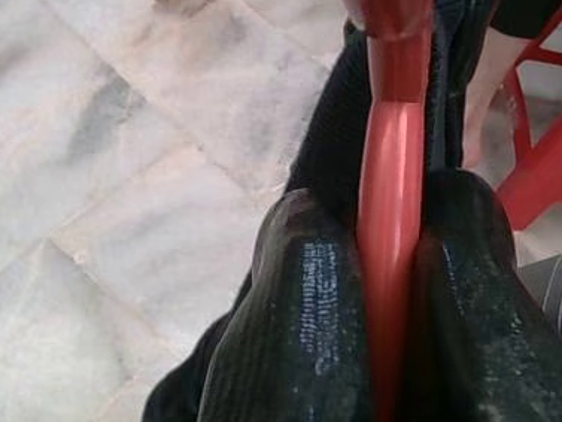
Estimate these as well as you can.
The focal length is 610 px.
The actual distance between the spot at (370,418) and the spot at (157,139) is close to 100 centimetres.
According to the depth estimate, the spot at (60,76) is 106 centimetres from the camera.
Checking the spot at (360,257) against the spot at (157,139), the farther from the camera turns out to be the spot at (157,139).
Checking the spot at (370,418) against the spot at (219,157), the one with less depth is the spot at (370,418).
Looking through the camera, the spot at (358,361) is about 6 centimetres away.
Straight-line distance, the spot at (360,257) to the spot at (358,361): 2 centimetres.
